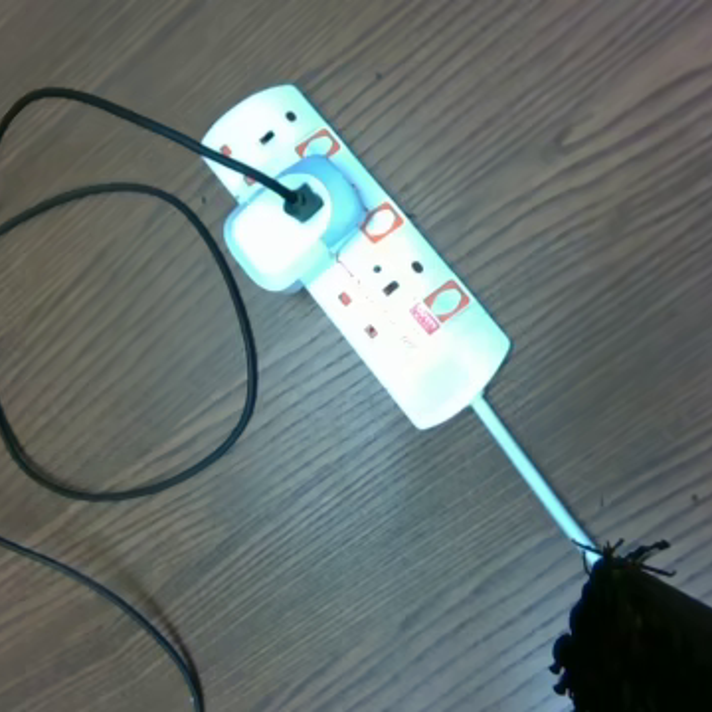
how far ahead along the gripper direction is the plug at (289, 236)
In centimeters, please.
23.9 cm

